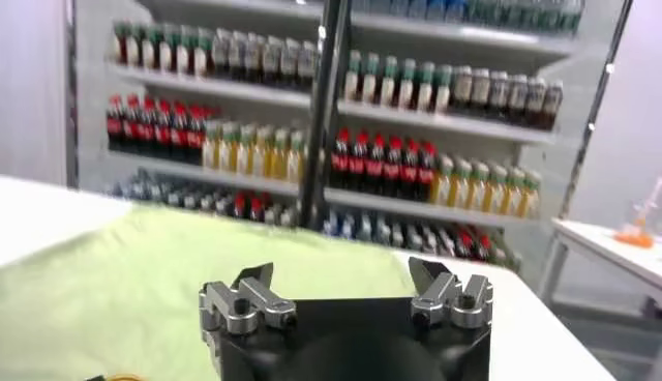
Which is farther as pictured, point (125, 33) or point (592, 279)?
point (592, 279)

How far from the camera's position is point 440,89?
1108 millimetres

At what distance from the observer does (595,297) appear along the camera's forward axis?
2.092 metres

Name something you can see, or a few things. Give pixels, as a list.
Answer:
- green fabric (124, 280)

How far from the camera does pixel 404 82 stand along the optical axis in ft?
3.558

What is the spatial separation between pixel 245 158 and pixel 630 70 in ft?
6.715

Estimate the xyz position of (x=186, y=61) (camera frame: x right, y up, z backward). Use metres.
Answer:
(-0.488, 0.430, -1.113)

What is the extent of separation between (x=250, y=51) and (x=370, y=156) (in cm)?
53.5

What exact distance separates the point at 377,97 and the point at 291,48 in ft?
1.102

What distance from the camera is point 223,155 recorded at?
112.8cm

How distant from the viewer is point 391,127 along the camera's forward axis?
4.022 feet

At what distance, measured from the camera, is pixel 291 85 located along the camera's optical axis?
3.858ft

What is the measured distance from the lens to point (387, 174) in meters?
1.127

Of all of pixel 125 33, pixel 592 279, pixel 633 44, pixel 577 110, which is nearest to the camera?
pixel 125 33

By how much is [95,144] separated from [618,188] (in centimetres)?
283.6

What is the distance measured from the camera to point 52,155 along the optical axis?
1.701 m

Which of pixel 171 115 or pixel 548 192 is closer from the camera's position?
pixel 171 115

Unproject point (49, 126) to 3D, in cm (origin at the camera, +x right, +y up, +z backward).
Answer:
(-142.7, 32.6, -167.9)
